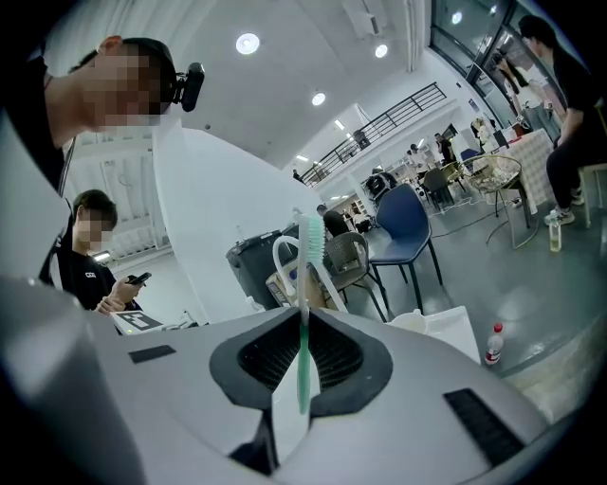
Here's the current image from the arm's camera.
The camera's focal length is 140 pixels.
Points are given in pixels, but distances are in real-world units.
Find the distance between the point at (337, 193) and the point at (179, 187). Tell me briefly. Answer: The distance is about 19.9 ft.
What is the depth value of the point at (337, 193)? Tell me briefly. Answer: Roughly 20.0 ft.
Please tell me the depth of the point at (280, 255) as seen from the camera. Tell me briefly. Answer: The depth is 4.5 ft.
